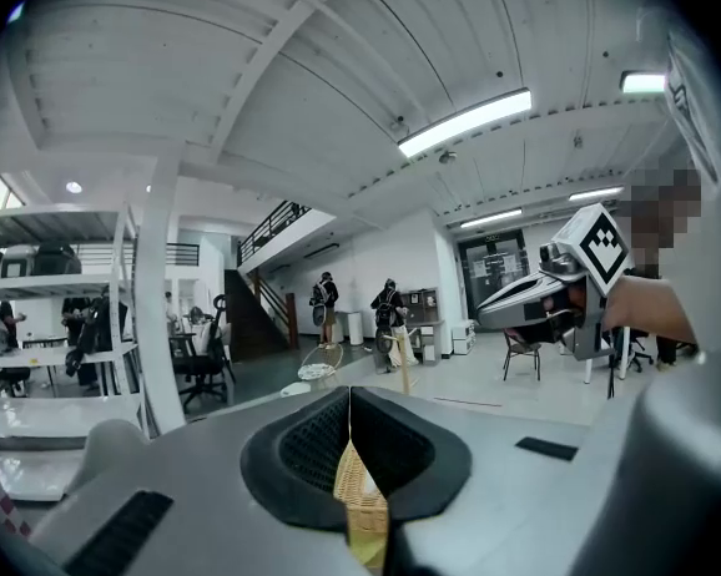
Point <237, 177> is how far from the camera? Tell me briefly.

Point <237, 177> appears at a camera distance of 1.63 meters.

depth of point <473, 197>
Tell me briefly.

Point <473, 197> is at a depth of 3.11 meters.

I want to know how far point <316, 197> is from the camera. Tell me briefly.

Point <316, 197> has a depth from the camera of 2.41 meters.

Checking: how far is point <473, 197> from point <250, 342>? Tell me briefly.

Point <473, 197> and point <250, 342> are 5.39 meters apart.

how far between point <382, 222> and point <237, 177>
Tell me briefly.

Between point <382, 222> and point <237, 177>, the distance is 2.72 meters.

Say which is nearer to the lens: point <439, 233> or point <513, 258>. Tell me briefly.

Depth-wise, of point <439, 233> and point <513, 258>, the nearer is point <439, 233>.

